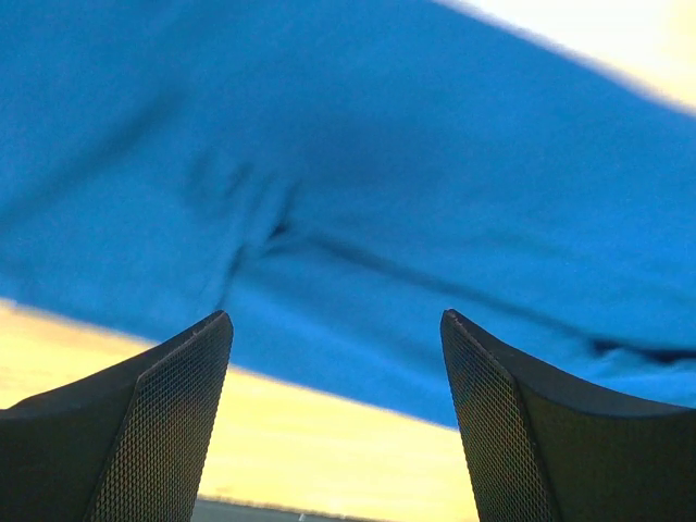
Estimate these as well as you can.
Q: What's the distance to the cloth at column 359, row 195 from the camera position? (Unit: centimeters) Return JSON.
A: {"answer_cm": 19.5}
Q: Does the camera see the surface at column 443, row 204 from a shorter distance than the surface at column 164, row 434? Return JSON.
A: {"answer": false}
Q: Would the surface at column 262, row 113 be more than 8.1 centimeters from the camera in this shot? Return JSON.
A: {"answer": true}
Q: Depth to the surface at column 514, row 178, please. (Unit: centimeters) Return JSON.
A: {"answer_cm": 19.0}
